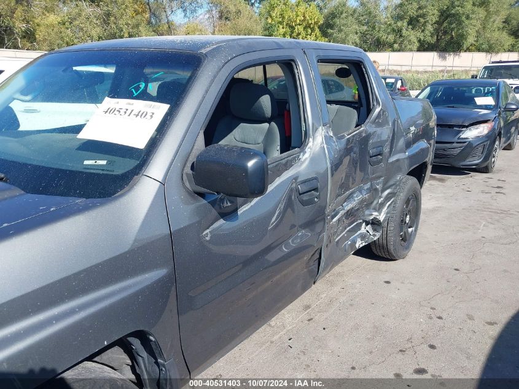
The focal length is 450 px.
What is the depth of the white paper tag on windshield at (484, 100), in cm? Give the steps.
Edge pixels: (475, 100), (494, 100)
Physical size ≈ 35.7 cm
Apparent size = 494 - 475 = 19 px
Distance = focal length × physical size / apparent size = 450 × 35.7 / 19 = 845.5 cm
